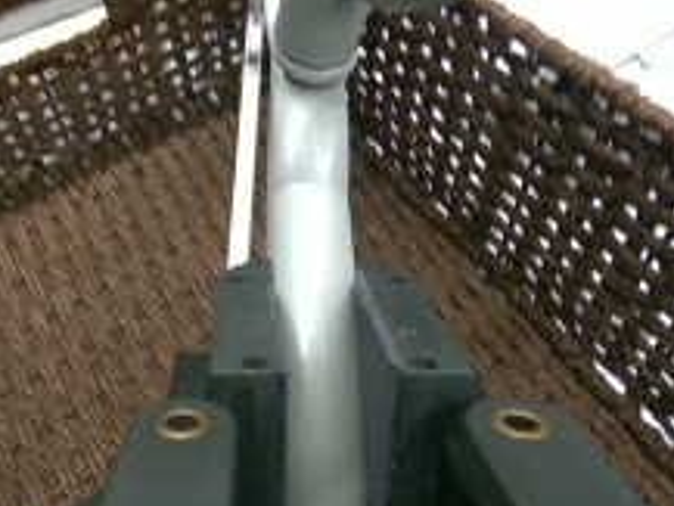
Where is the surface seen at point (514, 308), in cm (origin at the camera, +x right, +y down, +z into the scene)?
(7.4, 2.4, 29.8)

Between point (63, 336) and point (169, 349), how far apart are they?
47mm

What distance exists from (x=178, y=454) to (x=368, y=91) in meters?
0.279

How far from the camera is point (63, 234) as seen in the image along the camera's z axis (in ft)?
1.024

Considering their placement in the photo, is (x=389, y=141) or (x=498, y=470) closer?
(x=498, y=470)

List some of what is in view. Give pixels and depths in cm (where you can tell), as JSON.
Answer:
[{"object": "smooth grey plastic hanger", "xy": [312, 284]}, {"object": "rough brown woven basket", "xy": [591, 209], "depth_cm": 23.7}]

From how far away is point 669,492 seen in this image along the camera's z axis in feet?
0.834

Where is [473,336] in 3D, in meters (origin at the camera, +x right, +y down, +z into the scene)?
(0.056, 0.035, 0.289)

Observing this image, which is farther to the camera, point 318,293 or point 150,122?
point 150,122

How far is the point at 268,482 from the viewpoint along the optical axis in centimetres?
8.1

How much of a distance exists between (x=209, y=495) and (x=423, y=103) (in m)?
0.250

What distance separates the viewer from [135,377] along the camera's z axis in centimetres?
26.8

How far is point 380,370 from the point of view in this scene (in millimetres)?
88

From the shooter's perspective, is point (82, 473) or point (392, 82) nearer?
point (82, 473)

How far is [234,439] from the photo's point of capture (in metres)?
0.070

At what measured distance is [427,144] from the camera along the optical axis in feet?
1.002

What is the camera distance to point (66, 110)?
0.322 metres

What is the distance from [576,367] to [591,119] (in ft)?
0.345
